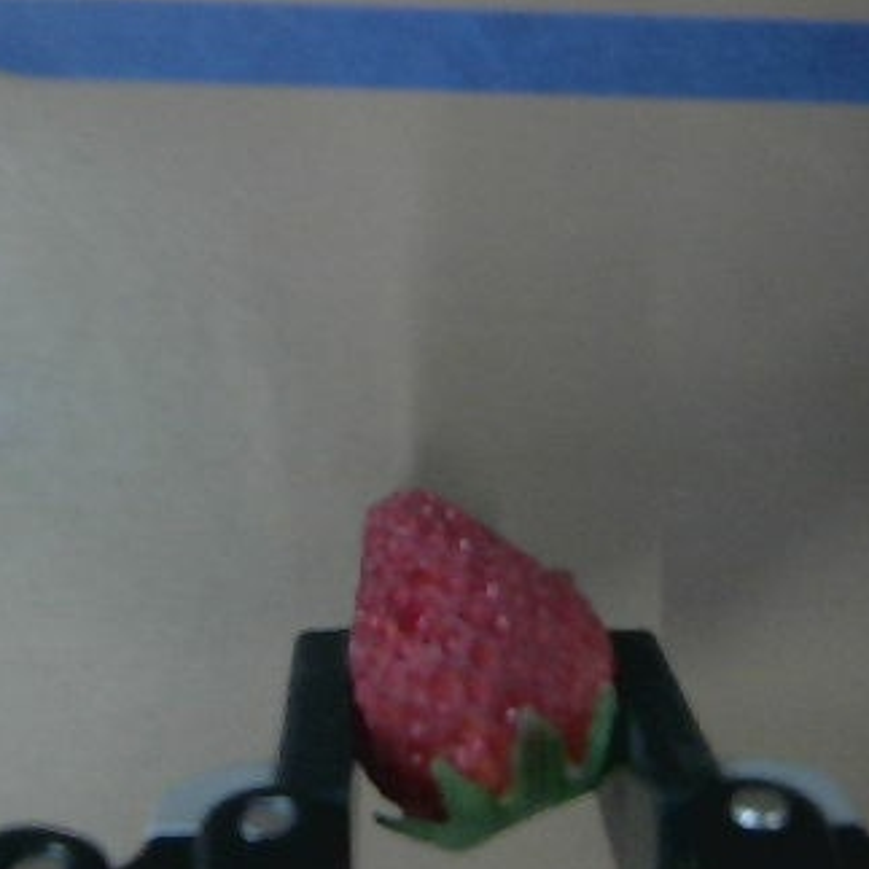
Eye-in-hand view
The estimated width of the strawberry at <480, 660> is 0.027 meters.
The z-distance from the camera to the strawberry at <480, 660> is 0.126 meters.
